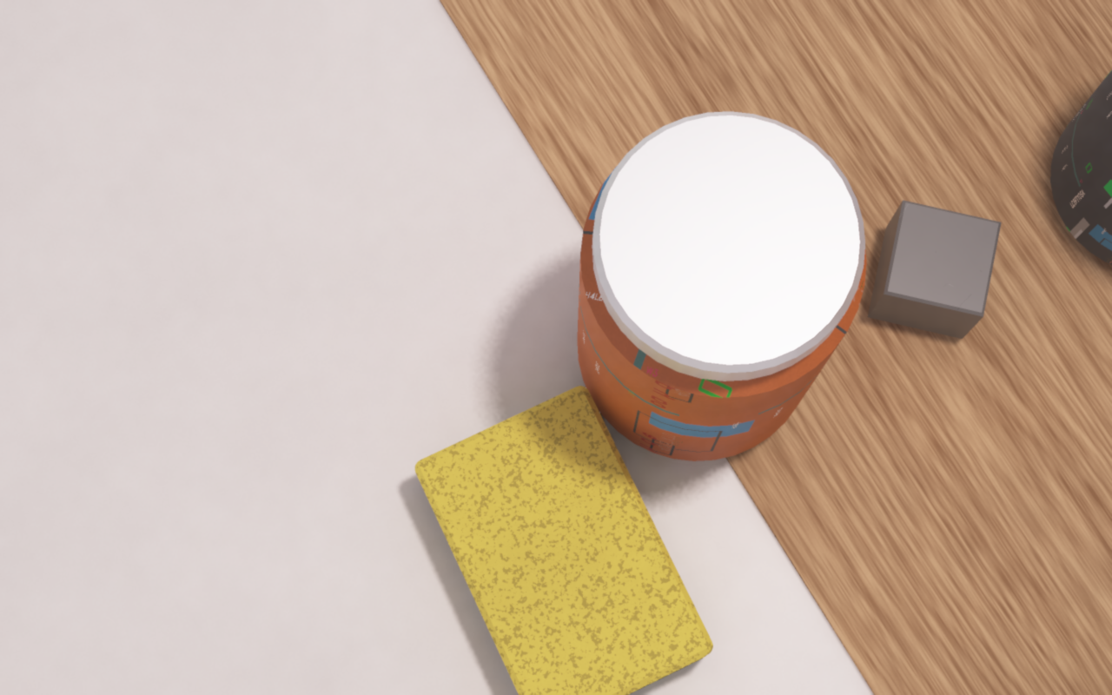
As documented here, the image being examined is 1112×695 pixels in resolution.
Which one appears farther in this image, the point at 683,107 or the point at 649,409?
the point at 683,107

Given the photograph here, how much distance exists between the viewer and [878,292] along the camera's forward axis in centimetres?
61.6

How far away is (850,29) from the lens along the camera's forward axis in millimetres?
659

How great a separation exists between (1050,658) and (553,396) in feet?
0.638

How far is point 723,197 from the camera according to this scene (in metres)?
0.500

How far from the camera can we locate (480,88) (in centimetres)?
65.7

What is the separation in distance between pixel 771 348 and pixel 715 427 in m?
0.070

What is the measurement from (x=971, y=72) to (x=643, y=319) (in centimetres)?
22.9

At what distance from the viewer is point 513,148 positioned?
0.651 metres

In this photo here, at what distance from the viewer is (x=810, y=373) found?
51.6 cm

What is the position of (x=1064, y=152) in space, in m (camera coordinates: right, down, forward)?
(0.180, -0.069, 0.622)

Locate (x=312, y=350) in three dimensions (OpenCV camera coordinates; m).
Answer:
(-0.088, 0.001, 0.634)

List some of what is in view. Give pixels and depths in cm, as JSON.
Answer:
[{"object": "block", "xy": [934, 269], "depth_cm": 60.2}]

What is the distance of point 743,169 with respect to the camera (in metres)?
0.502

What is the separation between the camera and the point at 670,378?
19.95 inches

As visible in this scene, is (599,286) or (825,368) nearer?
(599,286)

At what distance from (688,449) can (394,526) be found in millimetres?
108

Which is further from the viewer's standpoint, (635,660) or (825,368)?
(825,368)
